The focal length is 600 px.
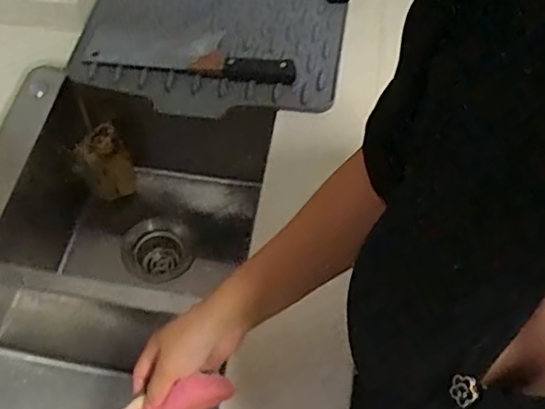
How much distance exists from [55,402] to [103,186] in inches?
12.36

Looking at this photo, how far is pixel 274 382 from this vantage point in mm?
556

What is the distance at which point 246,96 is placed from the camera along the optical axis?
30.76 inches

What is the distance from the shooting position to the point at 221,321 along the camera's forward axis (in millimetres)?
499

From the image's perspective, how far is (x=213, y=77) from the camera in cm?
79.9

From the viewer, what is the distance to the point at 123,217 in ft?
2.96

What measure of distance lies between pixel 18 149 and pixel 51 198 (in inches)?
4.47

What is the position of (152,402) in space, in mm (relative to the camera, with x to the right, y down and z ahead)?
(-105, 173, 511)

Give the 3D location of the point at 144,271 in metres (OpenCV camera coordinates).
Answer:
(-0.201, 0.104, 0.915)

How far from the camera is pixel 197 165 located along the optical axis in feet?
3.10

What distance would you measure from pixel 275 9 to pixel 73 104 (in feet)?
1.06

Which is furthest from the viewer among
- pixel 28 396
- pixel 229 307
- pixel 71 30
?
pixel 71 30

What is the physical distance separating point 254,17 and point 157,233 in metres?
0.35

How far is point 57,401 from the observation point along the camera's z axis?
2.526ft

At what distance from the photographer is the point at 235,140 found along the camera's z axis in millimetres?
928

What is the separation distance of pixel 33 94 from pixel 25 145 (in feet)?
0.24

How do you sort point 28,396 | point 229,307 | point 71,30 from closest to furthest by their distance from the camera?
point 229,307 < point 28,396 < point 71,30

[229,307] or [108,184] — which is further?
[108,184]

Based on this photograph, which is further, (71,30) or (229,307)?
(71,30)

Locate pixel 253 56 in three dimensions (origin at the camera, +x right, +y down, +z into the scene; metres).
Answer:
(-0.027, -0.202, 0.826)

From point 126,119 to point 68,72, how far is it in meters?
0.10

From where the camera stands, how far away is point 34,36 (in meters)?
0.85

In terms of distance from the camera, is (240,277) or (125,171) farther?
(125,171)
